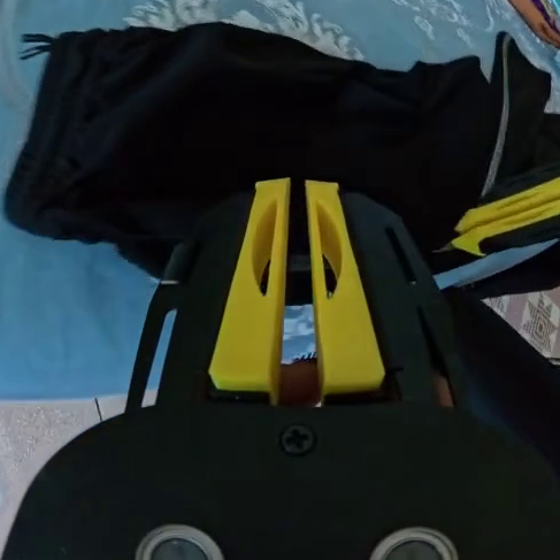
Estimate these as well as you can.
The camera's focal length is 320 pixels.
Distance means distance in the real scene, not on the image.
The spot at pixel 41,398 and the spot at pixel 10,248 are 0.16 metres apart.
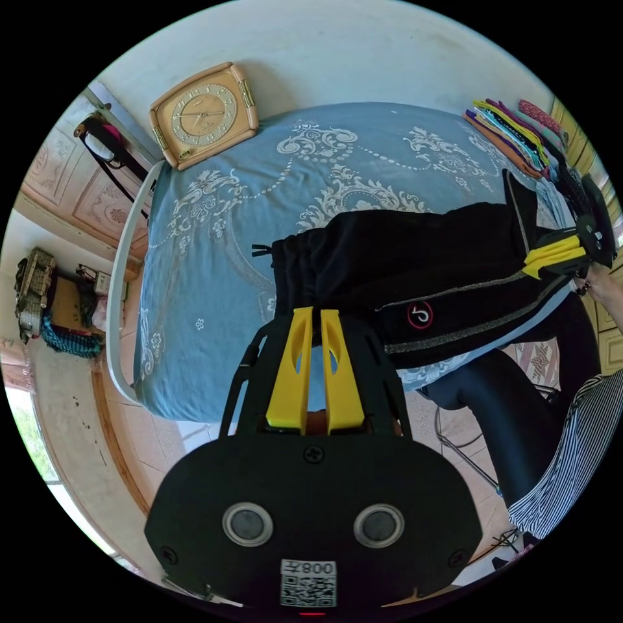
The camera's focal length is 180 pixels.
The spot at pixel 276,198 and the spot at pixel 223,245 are 0.22 metres apart.
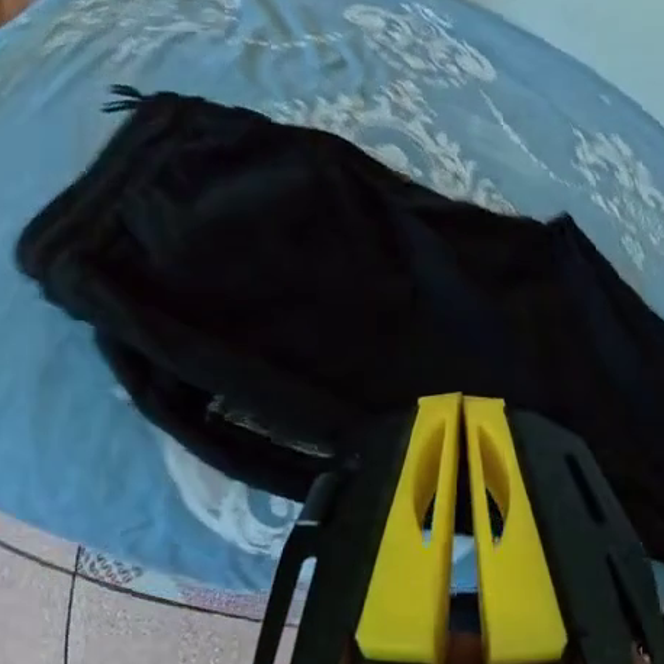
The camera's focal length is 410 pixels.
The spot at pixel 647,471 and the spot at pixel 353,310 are 0.37 metres apart.
